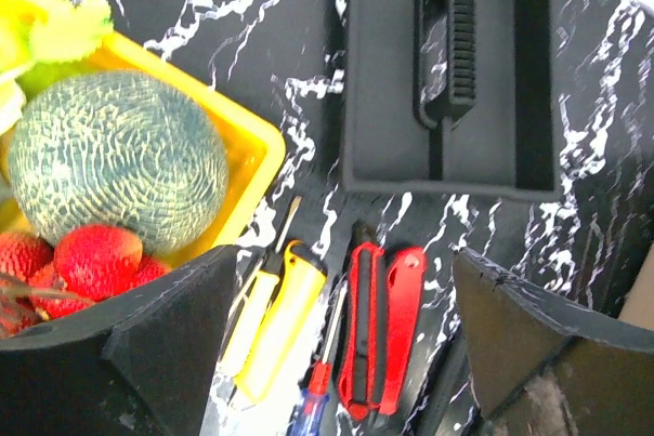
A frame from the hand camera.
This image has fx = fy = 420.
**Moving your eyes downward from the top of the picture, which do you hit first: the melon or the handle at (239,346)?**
the melon

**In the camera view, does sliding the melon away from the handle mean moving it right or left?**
left

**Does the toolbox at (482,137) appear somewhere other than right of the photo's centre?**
no

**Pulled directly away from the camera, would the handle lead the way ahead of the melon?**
yes

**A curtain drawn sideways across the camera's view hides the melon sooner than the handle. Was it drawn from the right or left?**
left

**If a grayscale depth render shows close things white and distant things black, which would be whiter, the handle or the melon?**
the melon

